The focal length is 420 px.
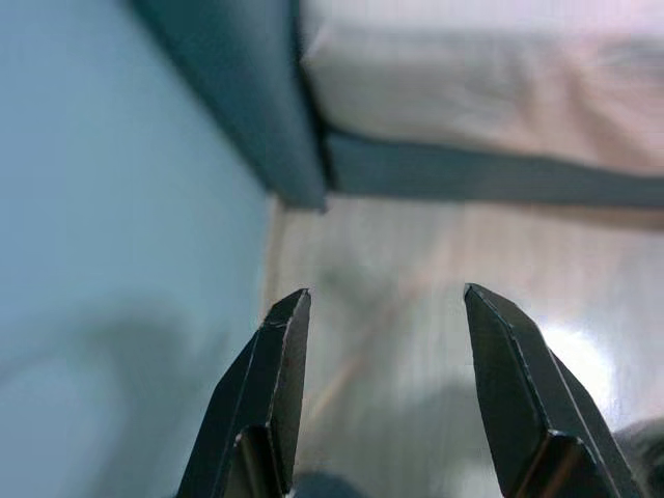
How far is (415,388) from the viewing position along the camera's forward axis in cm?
67.9

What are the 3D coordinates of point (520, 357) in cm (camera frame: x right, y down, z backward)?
(3.4, 2.0, -7.9)

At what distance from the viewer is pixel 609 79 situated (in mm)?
401

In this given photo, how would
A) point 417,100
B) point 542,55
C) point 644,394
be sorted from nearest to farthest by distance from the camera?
point 542,55 → point 417,100 → point 644,394

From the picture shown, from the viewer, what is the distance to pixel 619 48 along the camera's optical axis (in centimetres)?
37.8

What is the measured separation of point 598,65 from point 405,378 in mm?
494

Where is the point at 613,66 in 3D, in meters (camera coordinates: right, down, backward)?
(0.256, -0.169, -0.391)

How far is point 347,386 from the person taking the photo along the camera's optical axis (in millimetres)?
703

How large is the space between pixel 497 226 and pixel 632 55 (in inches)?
14.01

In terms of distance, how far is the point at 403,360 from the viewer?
27.20 inches

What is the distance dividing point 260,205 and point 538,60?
0.412 meters

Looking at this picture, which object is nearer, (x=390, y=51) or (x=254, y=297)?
(x=390, y=51)

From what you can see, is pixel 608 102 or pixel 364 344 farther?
pixel 364 344

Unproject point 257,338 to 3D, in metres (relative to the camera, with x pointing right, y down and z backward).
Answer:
(-0.016, 0.019, -0.089)

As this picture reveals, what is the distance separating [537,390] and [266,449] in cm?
4.7

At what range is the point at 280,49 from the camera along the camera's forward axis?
0.430 metres

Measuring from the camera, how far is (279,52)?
17.01 inches

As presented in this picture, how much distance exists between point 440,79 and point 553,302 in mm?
413

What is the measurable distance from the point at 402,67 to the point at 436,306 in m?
0.394

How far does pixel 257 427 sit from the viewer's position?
6.9 centimetres

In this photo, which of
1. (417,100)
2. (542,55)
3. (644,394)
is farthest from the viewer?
(644,394)

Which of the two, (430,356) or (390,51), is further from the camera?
(430,356)

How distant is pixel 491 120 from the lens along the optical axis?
0.493 metres
